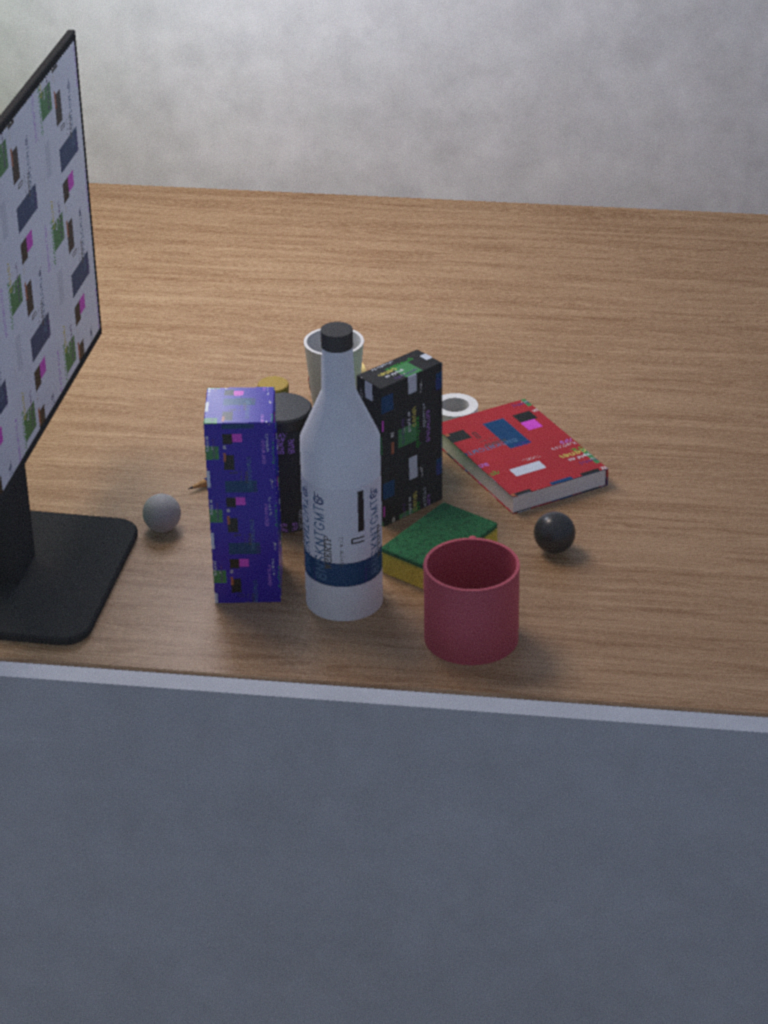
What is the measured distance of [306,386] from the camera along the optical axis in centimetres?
272.6

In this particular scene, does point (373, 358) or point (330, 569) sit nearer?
point (330, 569)

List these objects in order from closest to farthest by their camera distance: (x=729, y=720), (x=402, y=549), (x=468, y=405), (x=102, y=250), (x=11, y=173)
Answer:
(x=729, y=720) < (x=11, y=173) < (x=402, y=549) < (x=468, y=405) < (x=102, y=250)

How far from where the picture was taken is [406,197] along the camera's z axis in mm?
3151

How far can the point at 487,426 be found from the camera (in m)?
2.60

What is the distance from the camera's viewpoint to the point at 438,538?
239.6 cm

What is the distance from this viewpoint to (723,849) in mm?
1977

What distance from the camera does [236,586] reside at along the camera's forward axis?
234.9 cm

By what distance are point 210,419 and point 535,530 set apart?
1.208ft

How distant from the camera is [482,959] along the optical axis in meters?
2.08

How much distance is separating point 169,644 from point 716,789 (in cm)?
60.4

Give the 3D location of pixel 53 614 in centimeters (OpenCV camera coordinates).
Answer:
(-32.2, 10.0, 233.1)

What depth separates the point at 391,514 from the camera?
8.108 ft

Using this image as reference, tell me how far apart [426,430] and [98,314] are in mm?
379

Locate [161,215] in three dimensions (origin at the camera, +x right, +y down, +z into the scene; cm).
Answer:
(-29.0, -38.6, 311.6)

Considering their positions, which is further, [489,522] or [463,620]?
[489,522]

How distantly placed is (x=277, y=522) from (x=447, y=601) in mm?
196
